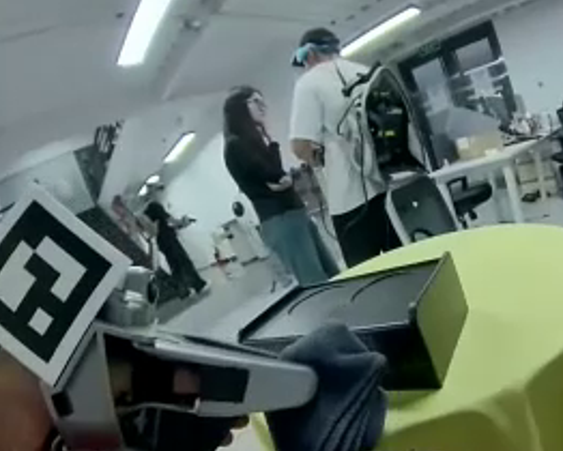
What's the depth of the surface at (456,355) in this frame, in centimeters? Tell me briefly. Looking through the camera, the surface at (456,355) is about 27.2 cm away.
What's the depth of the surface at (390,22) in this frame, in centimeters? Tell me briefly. Looking through the camera, the surface at (390,22) is about 343.5 cm away.
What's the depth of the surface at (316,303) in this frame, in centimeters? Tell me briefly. Looking through the camera, the surface at (316,303) is about 40.7 cm away.
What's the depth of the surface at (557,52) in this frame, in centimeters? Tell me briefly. Looking through the camera, the surface at (557,52) is about 349.9 cm away.
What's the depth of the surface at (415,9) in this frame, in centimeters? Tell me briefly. Looking through the camera, the surface at (415,9) is about 320.4 cm away.
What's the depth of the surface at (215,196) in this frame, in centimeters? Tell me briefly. Looking through the camera, the surface at (215,196) is about 553.6 cm away.
